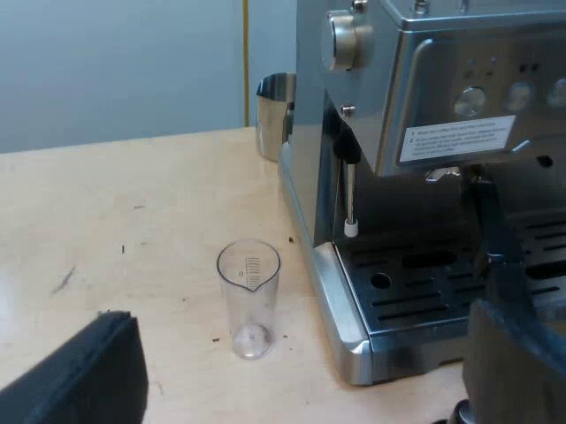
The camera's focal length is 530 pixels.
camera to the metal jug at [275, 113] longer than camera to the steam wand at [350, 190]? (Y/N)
Y
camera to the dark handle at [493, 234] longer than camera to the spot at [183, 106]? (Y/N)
N
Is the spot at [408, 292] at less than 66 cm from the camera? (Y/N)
Y
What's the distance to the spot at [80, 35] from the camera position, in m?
0.978
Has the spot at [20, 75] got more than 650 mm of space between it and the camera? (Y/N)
Y
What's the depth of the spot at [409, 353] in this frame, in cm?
45.5
